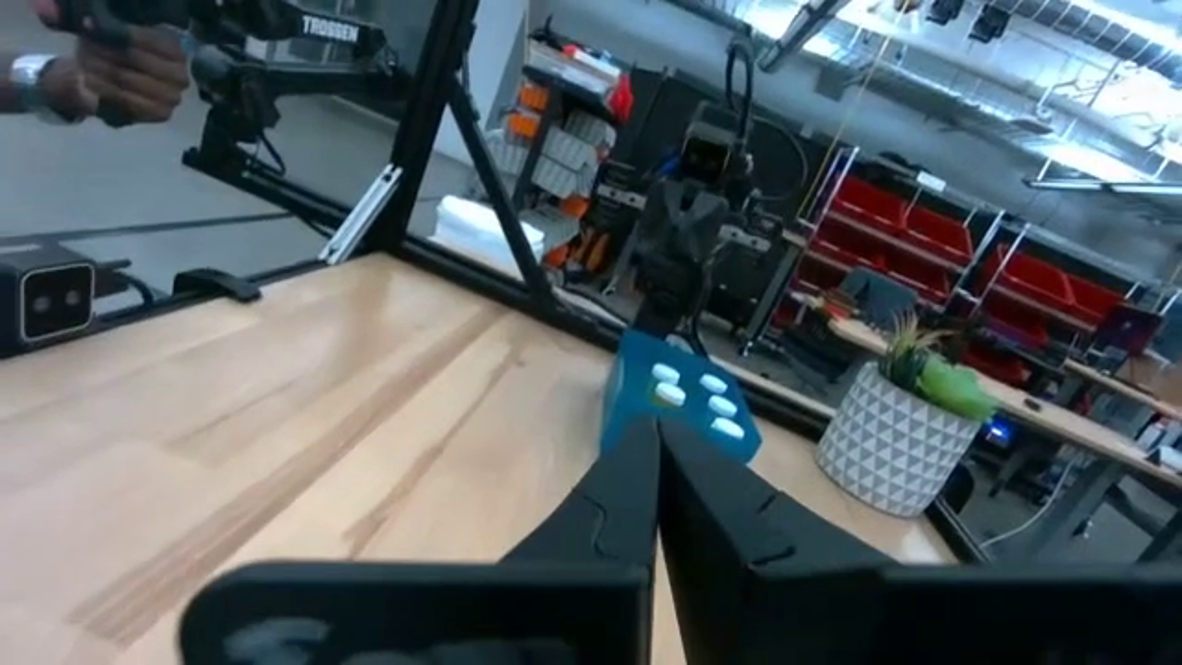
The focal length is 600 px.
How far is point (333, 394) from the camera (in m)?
0.43
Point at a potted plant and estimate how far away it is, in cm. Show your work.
Position in the image: (916, 407)
Edges: (856, 496), (946, 361)
Size in the image = √((946 - 856)² + (496 - 361)²) = 162 px
Physical size ≈ 17.0 cm
Distance = focal length × physical size / size in the image = 600 × 17.0 / 162 = 63.0 cm
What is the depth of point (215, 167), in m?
0.76
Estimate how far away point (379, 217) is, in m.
0.74
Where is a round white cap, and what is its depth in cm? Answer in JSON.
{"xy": [724, 425], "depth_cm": 49.6}
